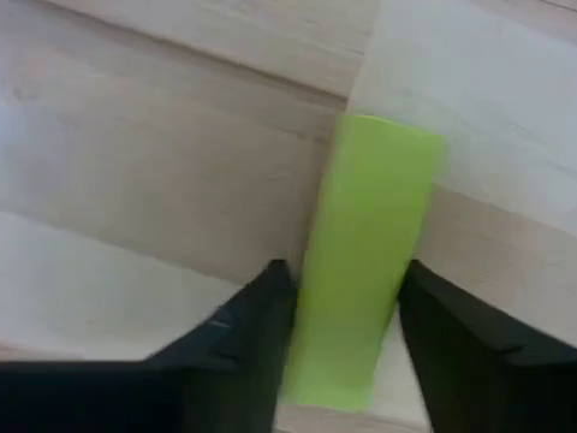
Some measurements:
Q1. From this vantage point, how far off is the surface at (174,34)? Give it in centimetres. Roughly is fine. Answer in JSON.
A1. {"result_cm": 9}

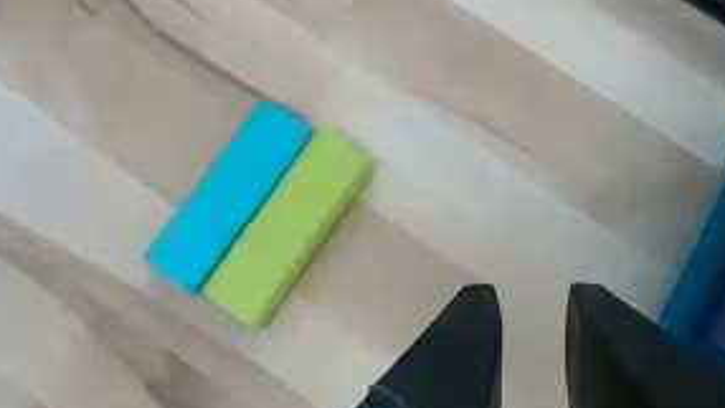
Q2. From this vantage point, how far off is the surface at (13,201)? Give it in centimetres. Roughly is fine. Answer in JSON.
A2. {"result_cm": 35}

